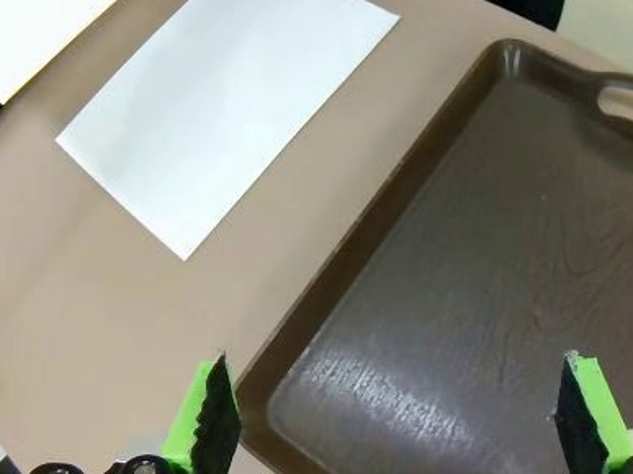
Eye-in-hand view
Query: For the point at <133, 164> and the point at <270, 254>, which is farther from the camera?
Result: the point at <133, 164>
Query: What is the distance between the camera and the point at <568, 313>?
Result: 38.6 centimeters
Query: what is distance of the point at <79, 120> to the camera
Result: 61.2 centimeters
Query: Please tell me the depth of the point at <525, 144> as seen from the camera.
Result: 44.0 centimeters
